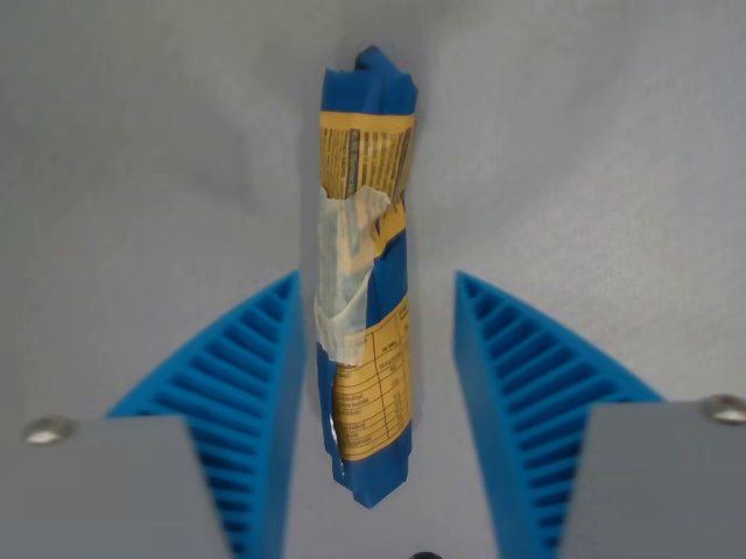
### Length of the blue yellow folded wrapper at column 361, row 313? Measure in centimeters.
about 15.5 centimetres

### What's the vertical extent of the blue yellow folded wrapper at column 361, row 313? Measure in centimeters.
about 3.8 centimetres

